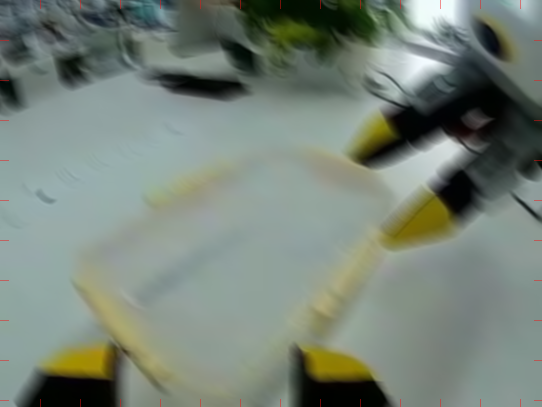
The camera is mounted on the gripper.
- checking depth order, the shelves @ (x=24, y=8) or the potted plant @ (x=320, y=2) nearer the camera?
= potted plant
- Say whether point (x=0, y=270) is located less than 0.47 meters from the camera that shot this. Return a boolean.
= True
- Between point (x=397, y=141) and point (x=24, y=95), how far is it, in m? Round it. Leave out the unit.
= 2.8
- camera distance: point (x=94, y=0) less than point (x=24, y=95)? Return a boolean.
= False
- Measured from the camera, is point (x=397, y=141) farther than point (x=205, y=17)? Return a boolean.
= False
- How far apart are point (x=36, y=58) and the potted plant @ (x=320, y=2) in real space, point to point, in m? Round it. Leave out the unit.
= 2.7
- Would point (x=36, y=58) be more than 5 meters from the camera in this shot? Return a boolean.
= False
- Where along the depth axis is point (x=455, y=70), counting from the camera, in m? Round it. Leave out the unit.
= 0.2
